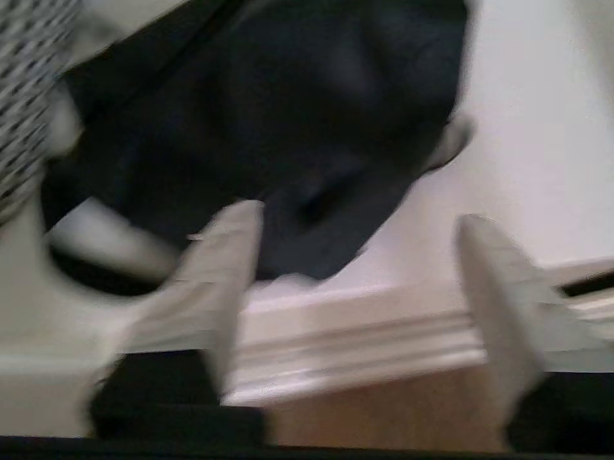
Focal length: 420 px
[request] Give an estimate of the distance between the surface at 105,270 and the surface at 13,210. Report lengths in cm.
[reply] 9.9 centimetres
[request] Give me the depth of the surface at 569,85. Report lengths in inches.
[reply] 21.0 inches
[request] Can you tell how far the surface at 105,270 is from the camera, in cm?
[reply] 36.2 centimetres
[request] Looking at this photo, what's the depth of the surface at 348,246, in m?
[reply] 0.343 metres
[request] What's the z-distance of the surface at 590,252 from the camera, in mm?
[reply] 450 millimetres
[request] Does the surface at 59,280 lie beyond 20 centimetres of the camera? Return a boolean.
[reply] true
